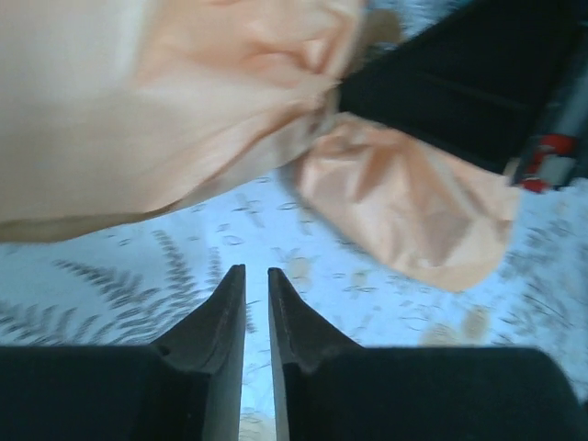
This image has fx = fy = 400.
If you stretched a string from pixel (218, 302) straight to pixel (254, 32), how long would it be? I need it in metres. Leave out the unit. 0.127
At what distance from the camera does pixel (454, 132) appear? I need it in metres. Leave out the unit. 0.156
I want to know how far pixel (266, 99) is from the camera. I need it in metres. Leave out the unit. 0.180
Please tell me whether pixel (455, 93) or pixel (218, 302) is farther from the camera. pixel (455, 93)
Give the depth of pixel (127, 55) relative to the camera. I need it in metres. Leave out the unit. 0.162
Estimate the distance that separates pixel (454, 132) and pixel (127, 55). I need it in metres. Leave out the unit. 0.137
Give the depth of pixel (562, 223) relative to the camera. I need it in metres. Leave out the unit. 0.349
How far apart are pixel (266, 99) and pixel (562, 223) in real space, point to point? I need it in metres. Leave out the unit. 0.298
